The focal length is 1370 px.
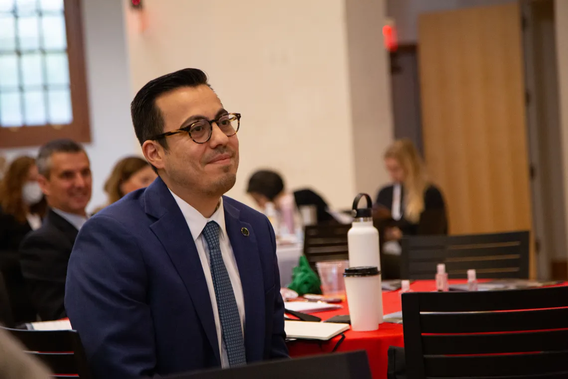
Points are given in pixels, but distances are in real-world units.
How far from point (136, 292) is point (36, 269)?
251 centimetres

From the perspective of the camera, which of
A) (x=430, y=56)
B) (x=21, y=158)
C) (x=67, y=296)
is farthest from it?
(x=430, y=56)

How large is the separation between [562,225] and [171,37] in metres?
5.22

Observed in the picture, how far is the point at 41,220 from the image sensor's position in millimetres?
9577

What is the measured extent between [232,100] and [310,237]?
185 inches

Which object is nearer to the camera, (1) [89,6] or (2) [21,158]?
(2) [21,158]

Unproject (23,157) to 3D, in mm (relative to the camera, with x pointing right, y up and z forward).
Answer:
(-1874, 227, 9833)

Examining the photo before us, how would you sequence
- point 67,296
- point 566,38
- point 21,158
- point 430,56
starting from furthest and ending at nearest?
point 430,56, point 566,38, point 21,158, point 67,296

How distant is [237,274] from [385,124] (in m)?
9.49

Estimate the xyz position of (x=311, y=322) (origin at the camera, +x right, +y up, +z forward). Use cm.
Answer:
(8, -41, 421)

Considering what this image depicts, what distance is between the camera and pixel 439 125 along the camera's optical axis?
14818 millimetres

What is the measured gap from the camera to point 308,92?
12915 millimetres

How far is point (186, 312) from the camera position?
341 centimetres

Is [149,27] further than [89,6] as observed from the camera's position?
No

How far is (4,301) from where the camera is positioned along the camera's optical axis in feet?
16.9

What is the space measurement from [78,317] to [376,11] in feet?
33.6

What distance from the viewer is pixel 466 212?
1467 cm

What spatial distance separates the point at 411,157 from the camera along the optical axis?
39.2 ft

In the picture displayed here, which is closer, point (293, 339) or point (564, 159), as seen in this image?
point (293, 339)

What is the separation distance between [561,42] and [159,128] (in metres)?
9.23

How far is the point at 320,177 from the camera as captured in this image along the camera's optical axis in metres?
12.9

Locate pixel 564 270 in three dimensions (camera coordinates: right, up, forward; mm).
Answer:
(3167, -915, 15467)

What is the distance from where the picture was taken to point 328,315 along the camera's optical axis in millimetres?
4479
